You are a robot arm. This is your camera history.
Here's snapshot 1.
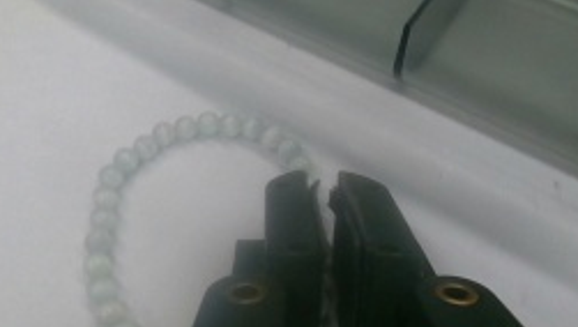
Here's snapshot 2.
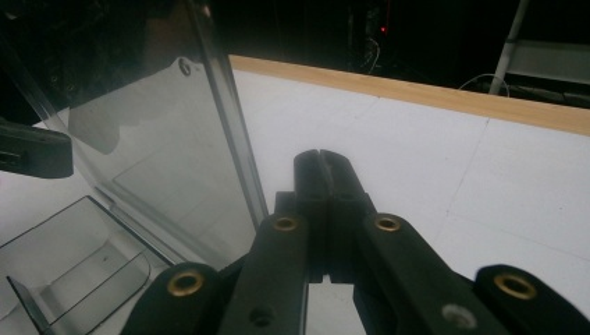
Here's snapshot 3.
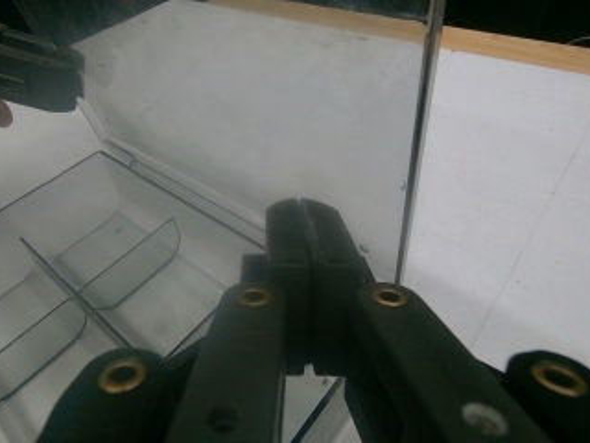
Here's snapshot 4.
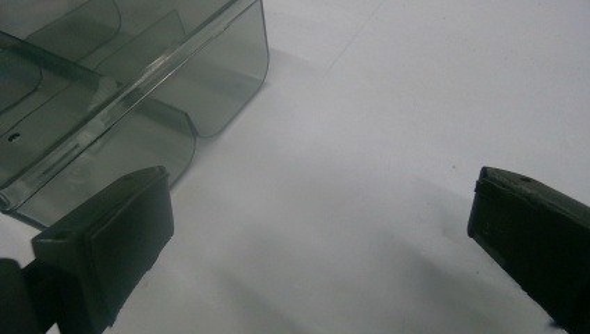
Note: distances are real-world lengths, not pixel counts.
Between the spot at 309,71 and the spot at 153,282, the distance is 128 millimetres.
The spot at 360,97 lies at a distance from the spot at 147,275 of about 126 millimetres.
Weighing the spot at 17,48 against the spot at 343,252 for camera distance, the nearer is the spot at 343,252.
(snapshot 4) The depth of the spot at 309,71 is 170 millimetres.
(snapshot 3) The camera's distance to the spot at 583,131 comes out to 275 millimetres.
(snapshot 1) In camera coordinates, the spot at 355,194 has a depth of 93 millimetres.
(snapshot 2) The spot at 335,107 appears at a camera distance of 362 millimetres.
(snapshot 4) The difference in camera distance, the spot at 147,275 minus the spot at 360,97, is -46 millimetres.
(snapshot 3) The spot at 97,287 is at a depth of 207 millimetres.
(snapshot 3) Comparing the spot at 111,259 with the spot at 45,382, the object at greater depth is the spot at 111,259.
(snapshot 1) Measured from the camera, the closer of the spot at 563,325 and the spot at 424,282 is the spot at 424,282.
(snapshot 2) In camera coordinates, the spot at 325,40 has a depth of 1524 millimetres.
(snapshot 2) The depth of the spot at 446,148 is 279 millimetres.
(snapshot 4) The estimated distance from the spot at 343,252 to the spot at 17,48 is 213 millimetres.
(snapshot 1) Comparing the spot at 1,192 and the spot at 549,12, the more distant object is the spot at 1,192.
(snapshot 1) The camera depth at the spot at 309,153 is 126 millimetres.
